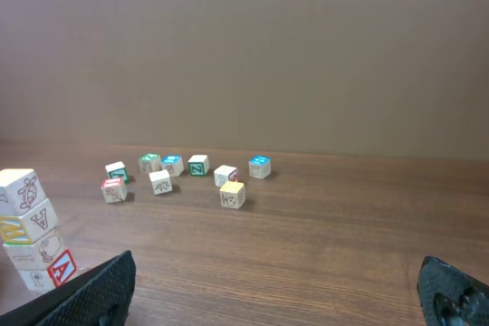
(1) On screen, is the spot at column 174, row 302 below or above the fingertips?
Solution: The spot at column 174, row 302 appears below the fingertips in the photo.
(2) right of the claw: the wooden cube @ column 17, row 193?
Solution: No.
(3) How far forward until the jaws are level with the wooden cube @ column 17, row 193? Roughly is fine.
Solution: About 14 centimetres, forward only.
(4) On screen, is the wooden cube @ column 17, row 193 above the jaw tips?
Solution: Yes.
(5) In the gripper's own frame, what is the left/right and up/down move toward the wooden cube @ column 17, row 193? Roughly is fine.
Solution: Go 22 centimetres to the left and 6 centimetres down.
